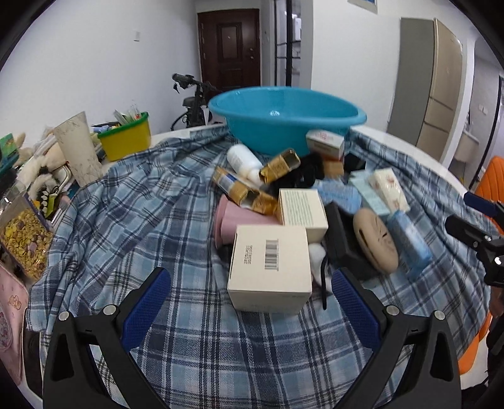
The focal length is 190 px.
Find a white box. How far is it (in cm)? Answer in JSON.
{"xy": [270, 276], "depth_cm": 12.8}
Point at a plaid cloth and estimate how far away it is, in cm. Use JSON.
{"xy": [203, 354], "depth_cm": 13.0}
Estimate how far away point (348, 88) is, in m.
1.292
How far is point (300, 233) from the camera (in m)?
0.153
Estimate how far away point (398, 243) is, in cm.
18.2
